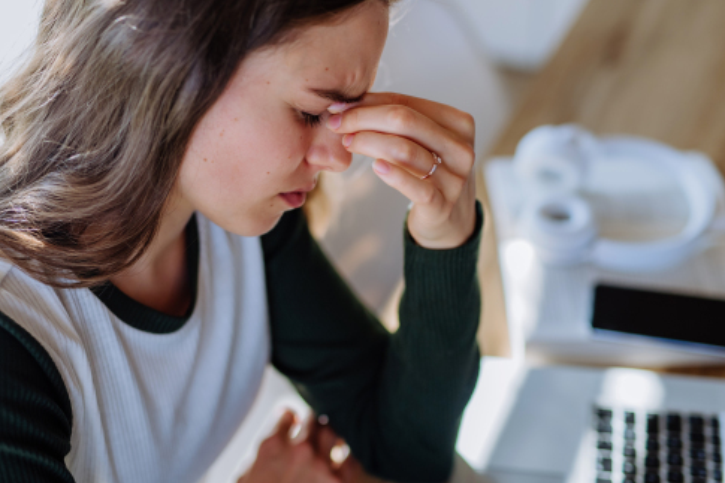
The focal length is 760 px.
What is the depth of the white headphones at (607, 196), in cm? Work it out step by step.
Edge pixels: (519, 185), (724, 200)
Real span ≈ 31.9 cm
Apparent span = √((724 − 519)² + (200 − 185)²) = 206 px
Depth = focal length × real span / apparent span = 760 × 31.9 / 206 = 117.7 cm
